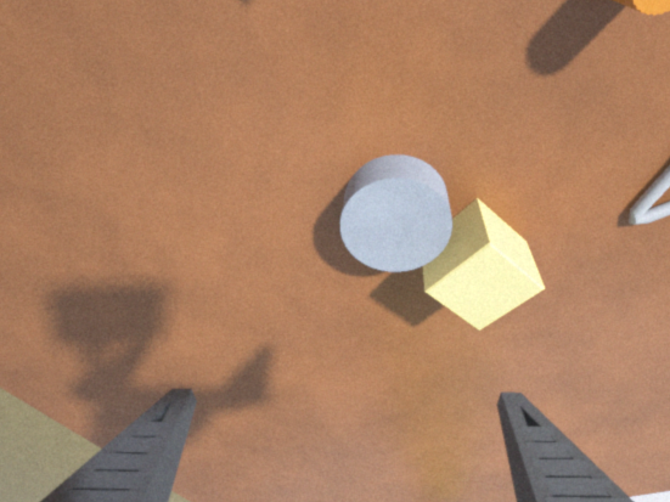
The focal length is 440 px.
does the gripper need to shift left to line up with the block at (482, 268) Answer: Nope
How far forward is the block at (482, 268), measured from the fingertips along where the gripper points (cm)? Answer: Approximately 8.9 cm
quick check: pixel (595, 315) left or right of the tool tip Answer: Right
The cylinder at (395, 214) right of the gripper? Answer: Yep
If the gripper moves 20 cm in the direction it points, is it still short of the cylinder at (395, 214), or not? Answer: Nope
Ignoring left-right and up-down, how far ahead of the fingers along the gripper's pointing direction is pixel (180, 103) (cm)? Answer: Approximately 13.2 cm
